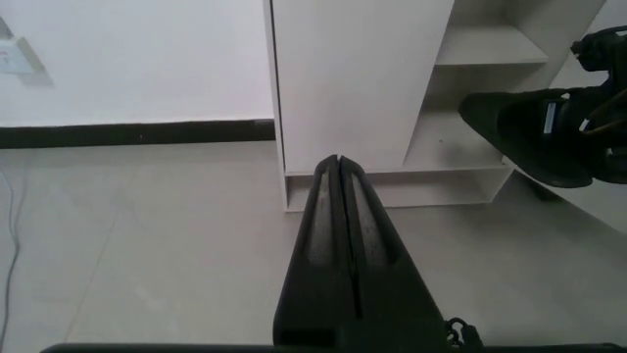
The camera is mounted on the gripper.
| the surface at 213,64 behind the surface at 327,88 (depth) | 20 cm |
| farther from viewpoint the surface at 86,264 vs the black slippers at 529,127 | the surface at 86,264 |
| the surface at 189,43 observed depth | 63 cm |
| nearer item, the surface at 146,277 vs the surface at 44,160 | the surface at 146,277 |
